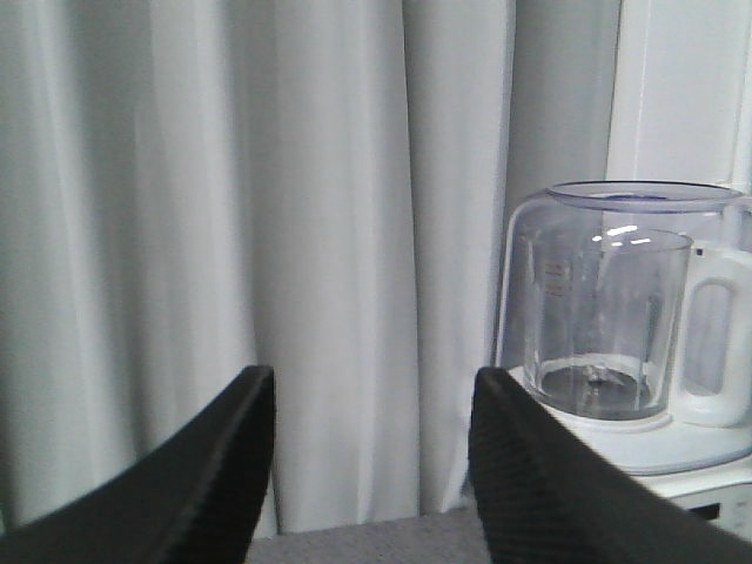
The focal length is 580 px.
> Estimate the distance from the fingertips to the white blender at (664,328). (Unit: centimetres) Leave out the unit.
44.9
